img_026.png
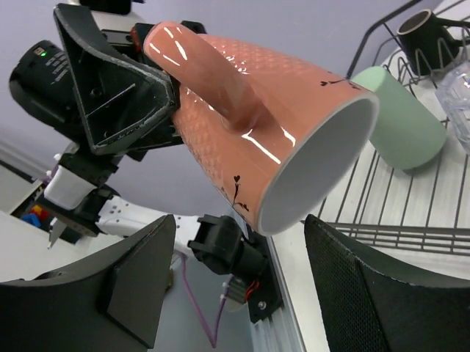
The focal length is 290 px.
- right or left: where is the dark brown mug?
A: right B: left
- A
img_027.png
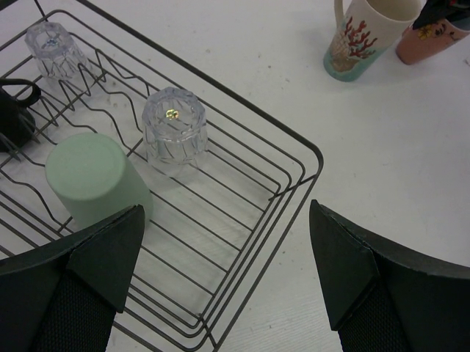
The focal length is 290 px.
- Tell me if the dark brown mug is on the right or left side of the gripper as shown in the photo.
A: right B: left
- B
